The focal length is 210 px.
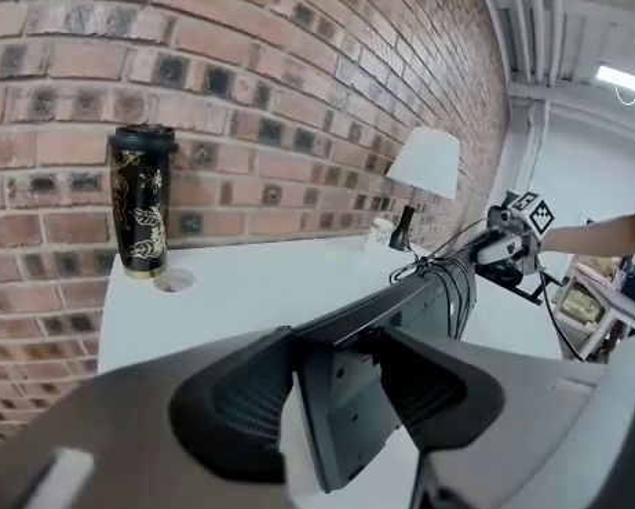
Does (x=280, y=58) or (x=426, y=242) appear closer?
(x=280, y=58)

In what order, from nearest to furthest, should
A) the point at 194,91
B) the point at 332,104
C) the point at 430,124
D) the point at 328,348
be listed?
the point at 328,348, the point at 194,91, the point at 332,104, the point at 430,124

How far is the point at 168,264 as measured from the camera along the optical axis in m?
0.30

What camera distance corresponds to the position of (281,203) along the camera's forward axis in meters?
0.44

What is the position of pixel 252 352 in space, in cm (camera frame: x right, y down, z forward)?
(-2.4, 3.6, 7.3)

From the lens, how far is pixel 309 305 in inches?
11.98

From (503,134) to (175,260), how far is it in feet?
10.38

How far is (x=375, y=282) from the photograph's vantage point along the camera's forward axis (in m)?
0.41

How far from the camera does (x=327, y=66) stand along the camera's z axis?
0.34 m

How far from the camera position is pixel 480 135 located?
112.1cm

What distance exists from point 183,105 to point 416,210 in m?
0.92

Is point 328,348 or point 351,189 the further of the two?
point 351,189

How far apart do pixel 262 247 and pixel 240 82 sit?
0.31 meters

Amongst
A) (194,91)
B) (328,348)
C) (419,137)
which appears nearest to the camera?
(328,348)

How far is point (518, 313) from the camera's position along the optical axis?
373 mm

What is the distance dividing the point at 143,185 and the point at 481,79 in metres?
1.71

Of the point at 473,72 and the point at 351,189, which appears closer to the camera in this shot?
the point at 351,189

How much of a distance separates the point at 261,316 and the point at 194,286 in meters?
0.11

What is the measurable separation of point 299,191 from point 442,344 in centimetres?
42.8

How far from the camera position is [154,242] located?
245 mm

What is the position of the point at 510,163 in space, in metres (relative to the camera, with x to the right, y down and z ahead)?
(2.489, -1.115, 1.890)

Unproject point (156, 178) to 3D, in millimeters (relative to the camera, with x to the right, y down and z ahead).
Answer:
(-195, -85, 208)

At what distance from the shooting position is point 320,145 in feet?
1.40
